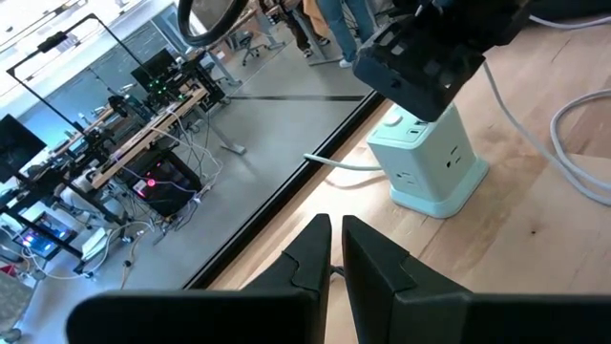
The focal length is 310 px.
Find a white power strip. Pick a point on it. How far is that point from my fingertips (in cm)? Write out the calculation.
Where the fingertips would meet: at (336, 228), depth ≈ 11.0 cm
White power strip: at (435, 171), depth ≈ 27.2 cm
Forward = object depth − fingertip depth = 27.2 − 11.0 = 16.2 cm
Right of the fingertips ≈ 10.3 cm
Down from the fingertips ≈ -2.2 cm
Total distance = √(forward² + right² + down²) = √(16.2² + 10.3² + (-2.2)²) = 19.3 cm
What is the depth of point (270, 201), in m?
0.45
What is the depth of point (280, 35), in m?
4.78
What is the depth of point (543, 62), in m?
0.37
